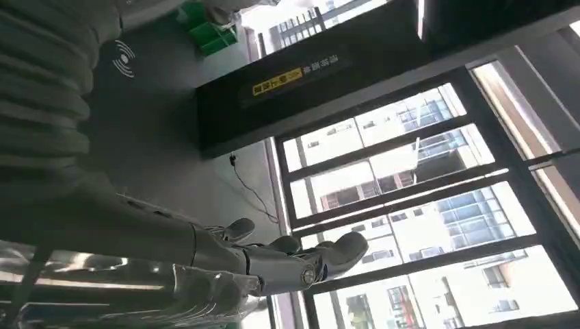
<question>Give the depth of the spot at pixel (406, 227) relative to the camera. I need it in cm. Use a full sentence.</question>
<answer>Along the camera's viewing axis, the spot at pixel (406, 227) is 297.1 cm out.</answer>
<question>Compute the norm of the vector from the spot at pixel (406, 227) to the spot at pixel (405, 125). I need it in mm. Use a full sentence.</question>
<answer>The Euclidean distance from the spot at pixel (406, 227) to the spot at pixel (405, 125) measures 1171 mm.</answer>
